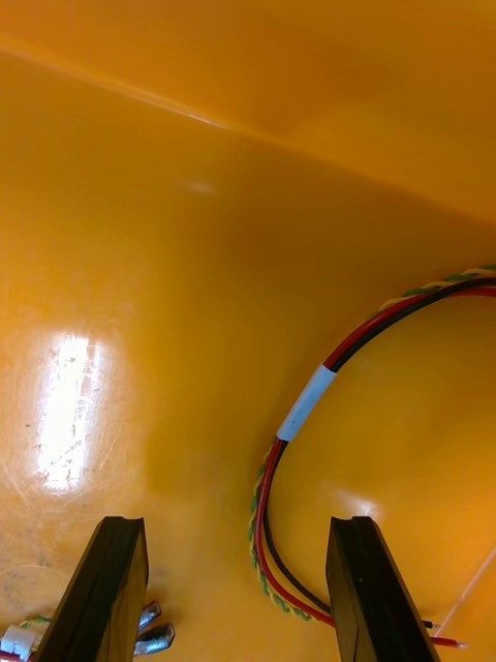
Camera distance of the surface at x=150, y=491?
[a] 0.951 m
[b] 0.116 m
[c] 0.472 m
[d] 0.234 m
[b]
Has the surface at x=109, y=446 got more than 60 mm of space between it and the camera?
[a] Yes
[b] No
[a]
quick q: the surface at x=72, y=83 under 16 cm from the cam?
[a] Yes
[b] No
[a]
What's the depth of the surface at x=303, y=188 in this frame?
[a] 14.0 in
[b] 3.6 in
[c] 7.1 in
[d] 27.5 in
[b]
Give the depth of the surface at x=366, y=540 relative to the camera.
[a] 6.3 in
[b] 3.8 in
[b]
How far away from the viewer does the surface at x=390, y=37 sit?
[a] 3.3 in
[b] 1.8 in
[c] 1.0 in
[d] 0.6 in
[a]
